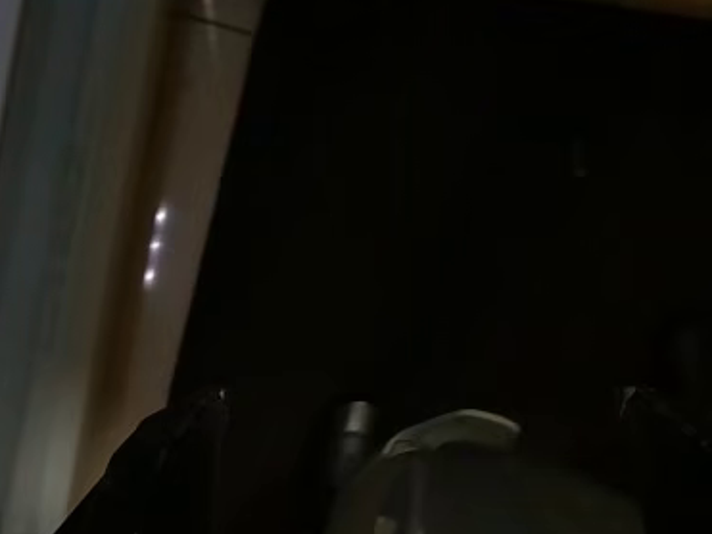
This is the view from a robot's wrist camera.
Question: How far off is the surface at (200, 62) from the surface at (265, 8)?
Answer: 7.0 cm

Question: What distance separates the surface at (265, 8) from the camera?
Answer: 66.2 cm

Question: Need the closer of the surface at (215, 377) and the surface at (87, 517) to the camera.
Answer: the surface at (87, 517)

